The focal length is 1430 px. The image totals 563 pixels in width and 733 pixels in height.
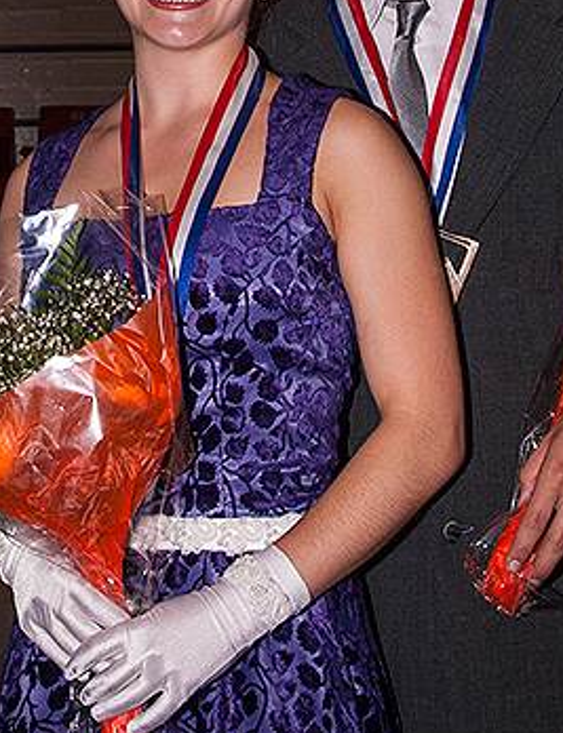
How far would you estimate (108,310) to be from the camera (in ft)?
4.18

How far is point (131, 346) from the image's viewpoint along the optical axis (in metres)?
1.27

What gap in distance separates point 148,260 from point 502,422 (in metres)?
0.56

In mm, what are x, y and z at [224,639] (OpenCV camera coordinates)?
(-52, 250, 1329)

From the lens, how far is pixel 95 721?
137 centimetres

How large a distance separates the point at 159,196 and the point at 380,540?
1.31 ft

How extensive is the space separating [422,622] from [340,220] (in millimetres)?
563

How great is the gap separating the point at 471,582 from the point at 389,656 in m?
0.15

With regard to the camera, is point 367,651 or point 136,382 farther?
point 367,651

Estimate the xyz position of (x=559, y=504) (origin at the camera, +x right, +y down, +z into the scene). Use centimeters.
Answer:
(28, 14, 146)

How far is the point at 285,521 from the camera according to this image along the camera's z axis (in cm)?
145

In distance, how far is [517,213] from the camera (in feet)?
5.63

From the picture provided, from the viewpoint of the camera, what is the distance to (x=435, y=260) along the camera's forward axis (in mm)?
1402

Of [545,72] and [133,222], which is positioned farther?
[545,72]

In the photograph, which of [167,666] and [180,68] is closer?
[167,666]

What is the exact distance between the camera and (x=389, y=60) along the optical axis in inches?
71.0

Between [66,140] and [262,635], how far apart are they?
65 cm

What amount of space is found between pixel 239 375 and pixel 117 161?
311 millimetres

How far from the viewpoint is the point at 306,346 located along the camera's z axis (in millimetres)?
1458

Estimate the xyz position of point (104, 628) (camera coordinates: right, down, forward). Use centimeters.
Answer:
(-16, 24, 134)

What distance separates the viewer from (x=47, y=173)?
5.35 ft
